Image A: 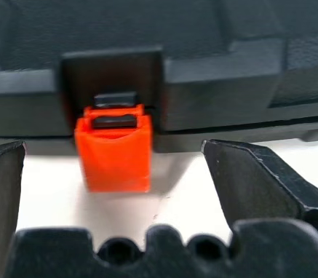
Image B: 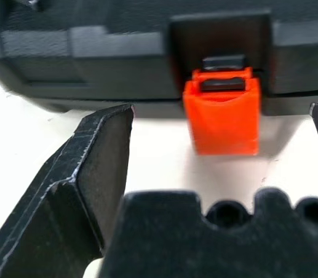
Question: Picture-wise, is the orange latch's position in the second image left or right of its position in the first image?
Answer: right

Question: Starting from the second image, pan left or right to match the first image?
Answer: right

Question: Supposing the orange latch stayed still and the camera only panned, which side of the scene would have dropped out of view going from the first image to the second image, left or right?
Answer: right

